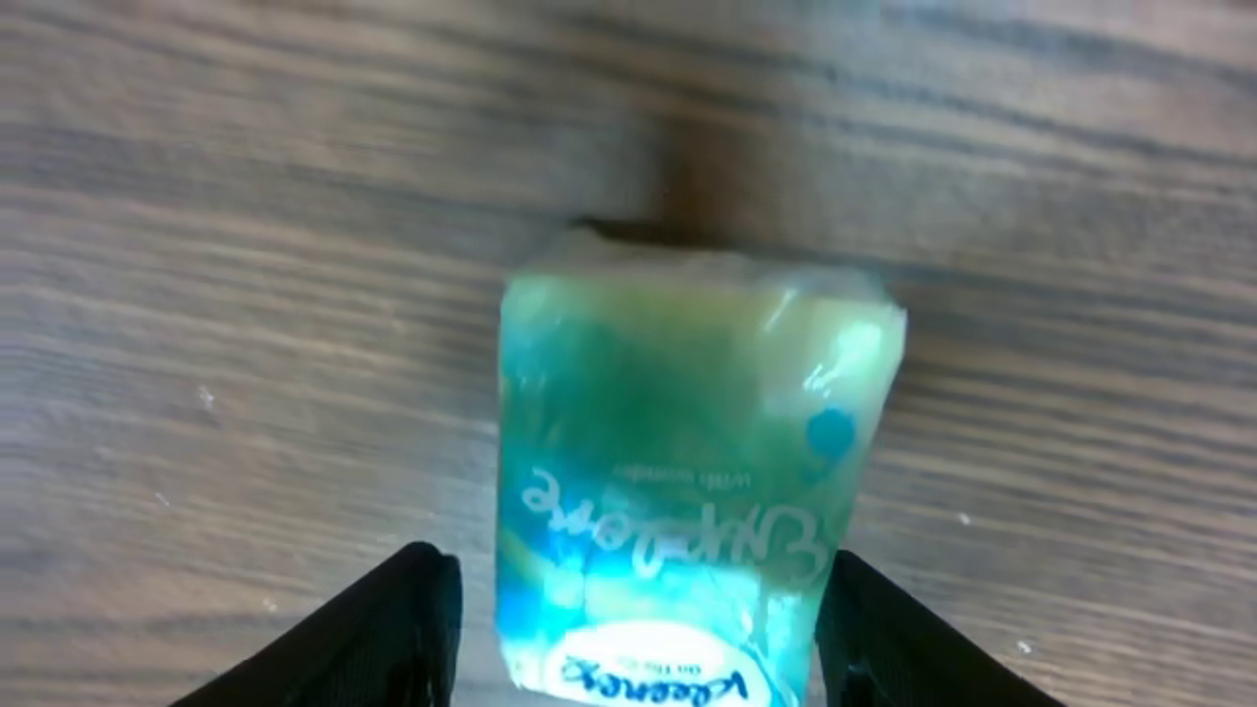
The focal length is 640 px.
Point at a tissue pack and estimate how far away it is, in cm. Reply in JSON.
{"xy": [688, 472], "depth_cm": 7.8}
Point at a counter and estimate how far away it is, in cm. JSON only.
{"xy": [238, 236], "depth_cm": 10.9}
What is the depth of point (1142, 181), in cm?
9.2
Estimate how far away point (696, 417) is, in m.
0.076
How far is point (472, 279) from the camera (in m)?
0.108
